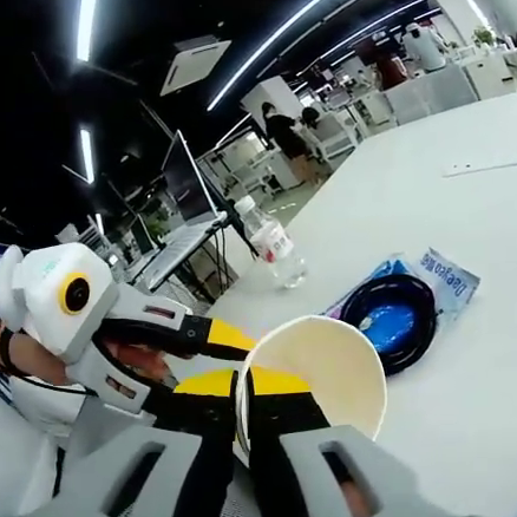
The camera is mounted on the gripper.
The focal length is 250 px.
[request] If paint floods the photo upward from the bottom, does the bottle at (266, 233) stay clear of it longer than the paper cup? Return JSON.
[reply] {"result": "yes"}
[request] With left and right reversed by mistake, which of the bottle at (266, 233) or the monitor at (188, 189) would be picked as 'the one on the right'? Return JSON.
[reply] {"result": "the monitor"}
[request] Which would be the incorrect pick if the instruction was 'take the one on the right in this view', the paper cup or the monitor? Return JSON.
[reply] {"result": "the monitor"}
